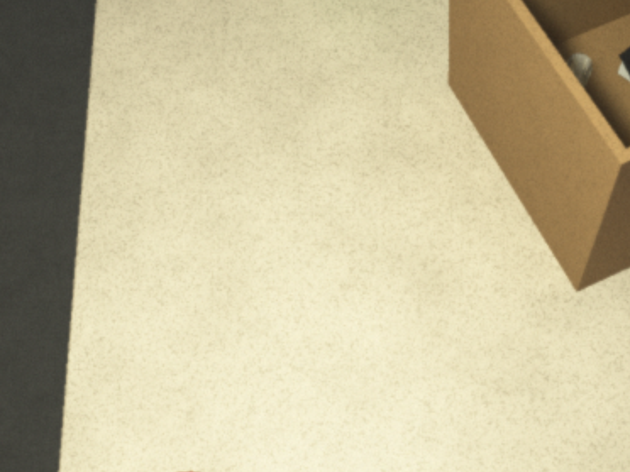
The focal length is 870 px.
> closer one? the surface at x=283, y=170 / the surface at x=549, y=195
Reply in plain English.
The surface at x=549, y=195 is closest.
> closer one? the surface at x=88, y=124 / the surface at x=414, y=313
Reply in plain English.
The surface at x=414, y=313 is closest.
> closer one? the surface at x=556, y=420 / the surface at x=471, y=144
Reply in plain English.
The surface at x=556, y=420 is closest.
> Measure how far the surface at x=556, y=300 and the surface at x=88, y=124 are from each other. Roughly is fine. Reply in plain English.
Approximately 39 centimeters.
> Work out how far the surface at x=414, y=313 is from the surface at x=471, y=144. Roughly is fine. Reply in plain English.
It comes to 15 centimeters.
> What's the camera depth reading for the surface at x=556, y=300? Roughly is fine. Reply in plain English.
About 59 centimeters.
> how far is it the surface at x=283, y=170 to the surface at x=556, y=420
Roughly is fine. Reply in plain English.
Around 27 centimeters.
